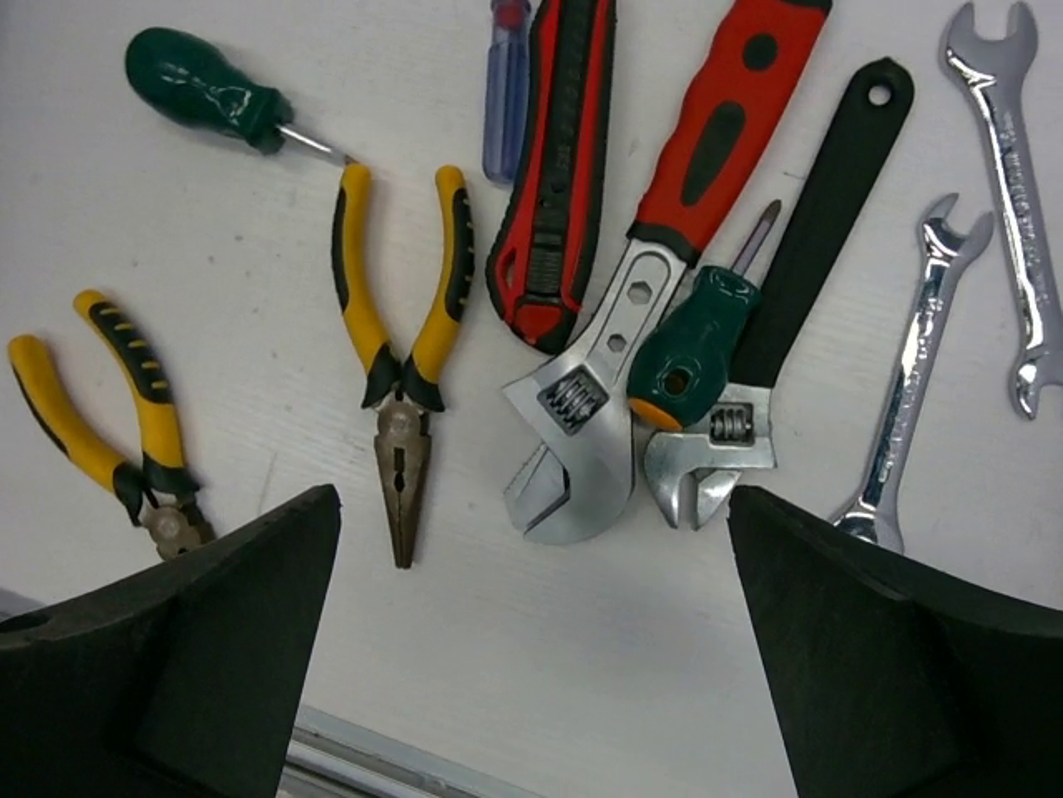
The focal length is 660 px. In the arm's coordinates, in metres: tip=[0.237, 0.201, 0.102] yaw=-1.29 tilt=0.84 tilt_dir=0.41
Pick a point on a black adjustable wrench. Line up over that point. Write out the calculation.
Black adjustable wrench: pixel (822, 216)
Going straight down, the gripper lands at: (571, 462)
Gap right in the image: about 0.094 m
Gap up in the image: about 0.092 m
Image right, in the arm's axes = (cos(yaw), sin(yaw)) = (cos(-1.29), sin(-1.29)) = (0.277, -0.961)
Image up, in the arm's axes = (-sin(yaw), cos(yaw)) = (0.961, 0.277)
Move = gap right * image right + gap up * image up = 0.094 * (0.277, -0.961) + 0.092 * (0.961, 0.277) = (0.114, -0.065) m
Goal = tip + move = (0.237, 0.201) + (0.114, -0.065) = (0.351, 0.136) m
Distance to move = sqrt(0.114^2 + (-0.065)^2) = 0.131 m
Already lined up (within 0.02 m)? 0.131 >= 0.02, so no
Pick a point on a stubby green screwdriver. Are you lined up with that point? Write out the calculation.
Stubby green screwdriver: pixel (688, 349)
Going straight down, the gripper lands at: (571, 462)
Gap right in the image: about 0.042 m
Gap up in the image: about 0.041 m
Image right, in the arm's axes = (cos(yaw), sin(yaw)) = (cos(-1.29), sin(-1.29)) = (0.277, -0.961)
Image up, in the arm's axes = (-sin(yaw), cos(yaw)) = (0.961, 0.277)
Move = gap right * image right + gap up * image up = 0.042 * (0.277, -0.961) + 0.041 * (0.961, 0.277) = (0.051, -0.029) m
Goal = tip + move = (0.237, 0.201) + (0.051, -0.029) = (0.288, 0.172) m
Distance to move = sqrt(0.051^2 + (-0.029)^2) = 0.059 m
Lined up (within 0.02 m)? 0.059 >= 0.02, so no
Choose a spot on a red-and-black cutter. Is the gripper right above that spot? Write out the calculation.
Red-and-black cutter: pixel (557, 167)
Going straight down, the gripper lands at: (571, 462)
Gap right in the image: about -0.004 m
Gap up in the image: about 0.112 m
Image right, in the arm's axes = (cos(yaw), sin(yaw)) = (cos(-1.29), sin(-1.29)) = (0.277, -0.961)
Image up, in the arm's axes = (-sin(yaw), cos(yaw)) = (0.961, 0.277)
Move = gap right * image right + gap up * image up = -0.004 * (0.277, -0.961) + 0.112 * (0.961, 0.277) = (0.107, 0.035) m
Goal = tip + move = (0.237, 0.201) + (0.107, 0.035) = (0.344, 0.236) m
Distance to move = sqrt(0.107^2 + 0.035^2) = 0.113 m
Lined up (within 0.02 m)? 0.113 >= 0.02, so no
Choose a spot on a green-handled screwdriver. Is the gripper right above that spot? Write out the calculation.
Green-handled screwdriver: pixel (206, 93)
Going straight down, the gripper lands at: (571, 462)
Gap right in the image: about -0.137 m
Gap up in the image: about 0.142 m
Image right, in the arm's axes = (cos(yaw), sin(yaw)) = (cos(-1.29), sin(-1.29)) = (0.277, -0.961)
Image up, in the arm's axes = (-sin(yaw), cos(yaw)) = (0.961, 0.277)
Move = gap right * image right + gap up * image up = -0.137 * (0.277, -0.961) + 0.142 * (0.961, 0.277) = (0.099, 0.171) m
Goal = tip + move = (0.237, 0.201) + (0.099, 0.171) = (0.336, 0.372) m
Distance to move = sqrt(0.099^2 + 0.171^2) = 0.198 m
Lined up (within 0.02 m)? 0.198 >= 0.02, so no
